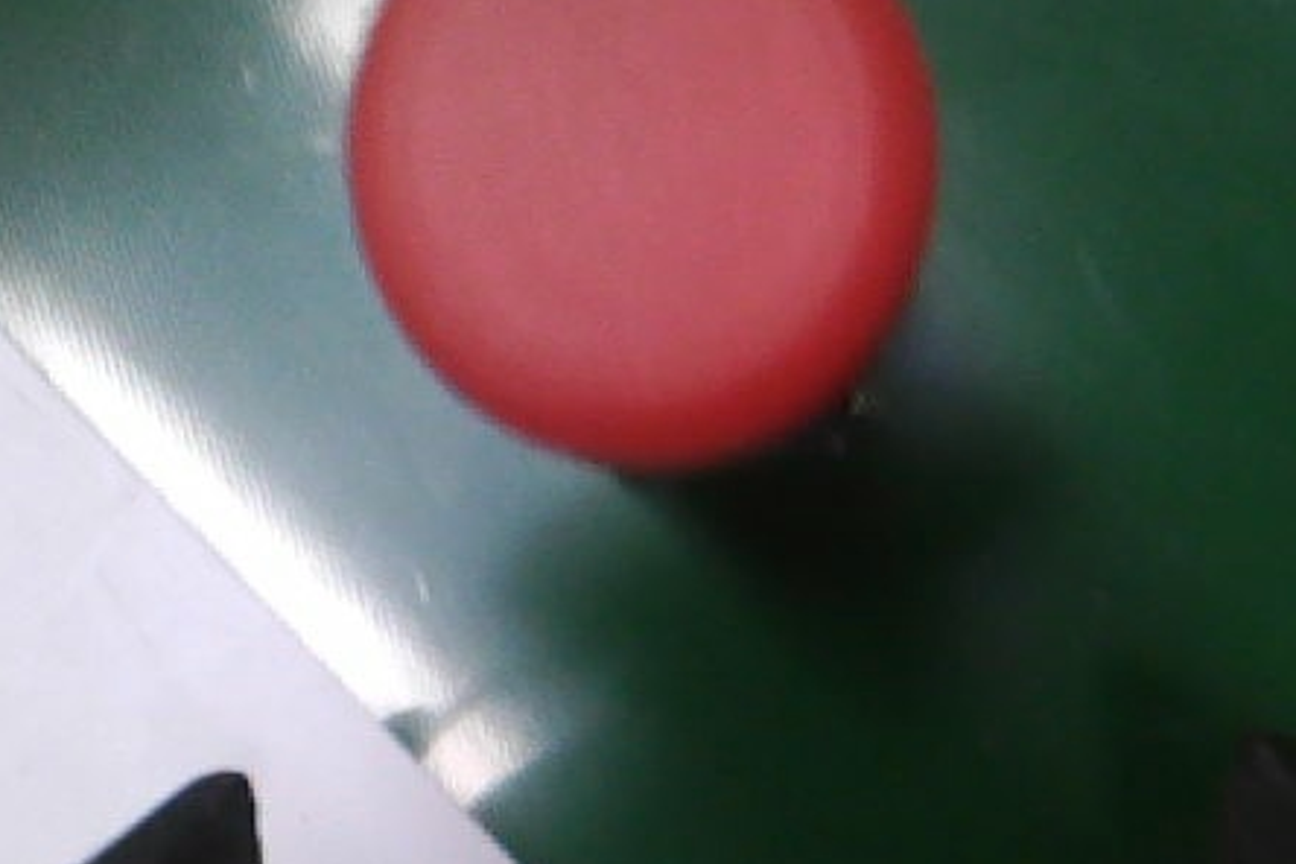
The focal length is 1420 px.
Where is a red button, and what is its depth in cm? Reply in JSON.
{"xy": [643, 112], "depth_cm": 7.5}
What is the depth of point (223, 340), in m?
0.165
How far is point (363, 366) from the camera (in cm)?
16.4
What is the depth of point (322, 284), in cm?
16.4
